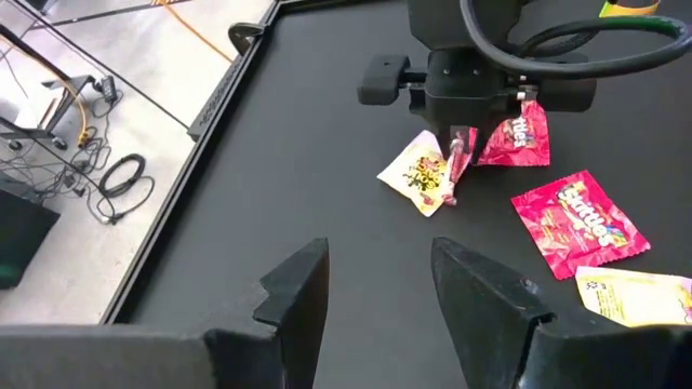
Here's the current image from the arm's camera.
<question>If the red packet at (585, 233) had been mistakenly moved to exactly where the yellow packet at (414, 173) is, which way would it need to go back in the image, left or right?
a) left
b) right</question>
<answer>b) right</answer>
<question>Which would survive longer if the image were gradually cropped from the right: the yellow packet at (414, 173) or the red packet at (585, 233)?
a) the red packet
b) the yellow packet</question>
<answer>b) the yellow packet</answer>
